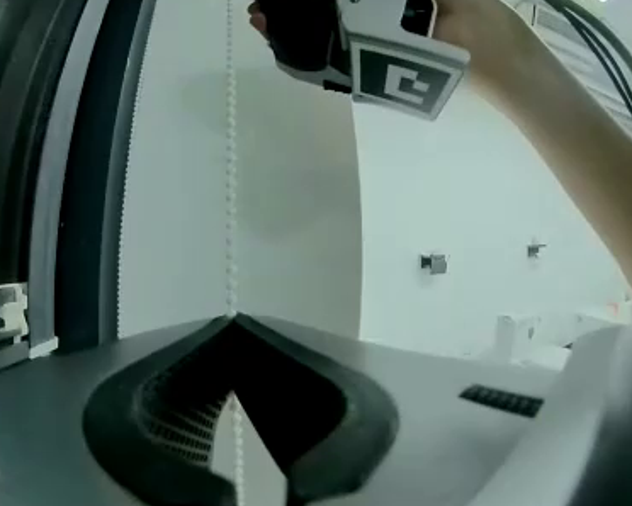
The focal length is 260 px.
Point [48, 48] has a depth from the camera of 98 millimeters.
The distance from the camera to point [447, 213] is 2010 millimeters.
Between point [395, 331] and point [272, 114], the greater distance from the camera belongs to point [395, 331].
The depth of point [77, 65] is 127 millimeters.
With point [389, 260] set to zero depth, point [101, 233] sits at -1751 millimeters.
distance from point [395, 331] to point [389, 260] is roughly 508 millimeters
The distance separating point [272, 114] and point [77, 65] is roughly 210 millimeters.
